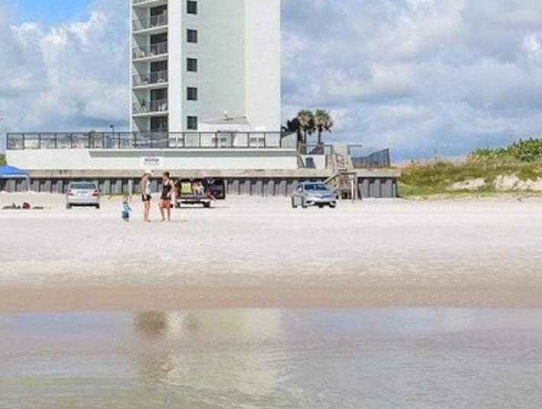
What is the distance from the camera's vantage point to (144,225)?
26.0 meters

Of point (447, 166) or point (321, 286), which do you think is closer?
point (321, 286)

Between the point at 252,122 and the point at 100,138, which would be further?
the point at 252,122

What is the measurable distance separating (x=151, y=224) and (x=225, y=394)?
63.8 feet

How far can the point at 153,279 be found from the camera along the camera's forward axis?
15.2 meters

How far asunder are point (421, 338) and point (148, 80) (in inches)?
2773

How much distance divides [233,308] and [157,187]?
153 ft

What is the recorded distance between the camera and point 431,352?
9.79m

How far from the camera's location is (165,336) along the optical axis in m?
10.6

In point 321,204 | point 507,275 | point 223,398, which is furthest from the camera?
point 321,204

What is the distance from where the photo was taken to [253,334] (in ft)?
35.4

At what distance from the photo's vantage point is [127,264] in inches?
662

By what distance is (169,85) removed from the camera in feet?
250

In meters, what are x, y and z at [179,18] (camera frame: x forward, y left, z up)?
(75.57, 8.07, 16.43)

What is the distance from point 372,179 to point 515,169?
15225mm

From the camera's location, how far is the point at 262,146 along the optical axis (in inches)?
2568

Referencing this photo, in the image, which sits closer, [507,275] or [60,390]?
[60,390]

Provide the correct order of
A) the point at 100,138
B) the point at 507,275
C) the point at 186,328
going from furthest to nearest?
1. the point at 100,138
2. the point at 507,275
3. the point at 186,328

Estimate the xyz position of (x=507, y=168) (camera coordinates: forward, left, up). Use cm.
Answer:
(6853, -1830, 281)

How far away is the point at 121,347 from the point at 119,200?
141 ft

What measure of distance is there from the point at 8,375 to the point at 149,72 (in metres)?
72.2

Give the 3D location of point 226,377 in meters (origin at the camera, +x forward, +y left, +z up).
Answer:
(8.55, 0.44, -1.70)

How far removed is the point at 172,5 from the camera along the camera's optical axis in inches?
2987
